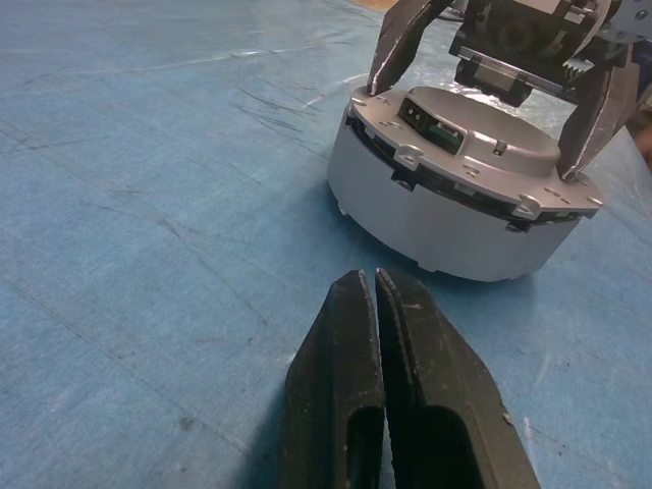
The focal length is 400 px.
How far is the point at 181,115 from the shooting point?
18.7cm

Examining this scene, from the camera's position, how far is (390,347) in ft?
0.242

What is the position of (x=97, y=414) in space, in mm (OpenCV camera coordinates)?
(-48, 35, 83)

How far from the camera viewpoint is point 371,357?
0.213 feet

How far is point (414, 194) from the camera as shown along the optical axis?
0.124 m

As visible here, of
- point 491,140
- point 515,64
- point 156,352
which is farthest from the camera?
point 515,64

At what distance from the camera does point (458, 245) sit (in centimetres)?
12.8

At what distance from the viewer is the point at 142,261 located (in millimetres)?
116

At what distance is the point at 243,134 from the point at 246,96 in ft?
0.157

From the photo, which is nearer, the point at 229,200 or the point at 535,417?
the point at 535,417

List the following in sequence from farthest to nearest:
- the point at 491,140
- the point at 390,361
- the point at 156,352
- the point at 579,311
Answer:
the point at 579,311
the point at 491,140
the point at 156,352
the point at 390,361

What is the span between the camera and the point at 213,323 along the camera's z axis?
106mm

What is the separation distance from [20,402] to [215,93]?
178mm

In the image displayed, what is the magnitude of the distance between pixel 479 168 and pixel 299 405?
0.096 metres

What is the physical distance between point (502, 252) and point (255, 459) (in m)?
0.095

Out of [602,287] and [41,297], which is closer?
[41,297]

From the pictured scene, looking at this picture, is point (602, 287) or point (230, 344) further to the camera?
point (602, 287)

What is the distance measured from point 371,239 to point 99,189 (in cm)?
9.6

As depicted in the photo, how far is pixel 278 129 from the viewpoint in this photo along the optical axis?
0.202 metres

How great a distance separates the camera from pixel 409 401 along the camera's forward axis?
0.204 feet

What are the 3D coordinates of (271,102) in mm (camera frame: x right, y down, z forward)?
(-32, -82, 227)

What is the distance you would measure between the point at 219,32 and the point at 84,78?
0.148 metres

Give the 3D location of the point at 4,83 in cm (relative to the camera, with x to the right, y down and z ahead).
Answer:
(-14.0, -7.1, 17.1)
